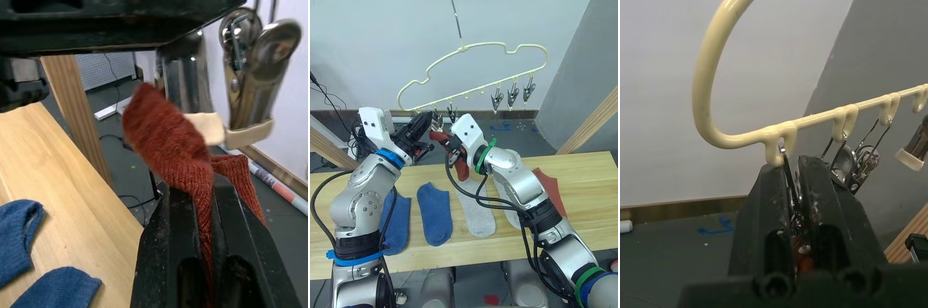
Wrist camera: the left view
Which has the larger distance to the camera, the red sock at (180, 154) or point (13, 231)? point (13, 231)
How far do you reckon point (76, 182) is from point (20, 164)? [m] approximately 0.101 metres
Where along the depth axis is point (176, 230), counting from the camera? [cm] approximately 6.1 centimetres
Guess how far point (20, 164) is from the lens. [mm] approximately 372 millimetres
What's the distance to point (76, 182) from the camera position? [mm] approximately 334 millimetres
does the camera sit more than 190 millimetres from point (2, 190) yes
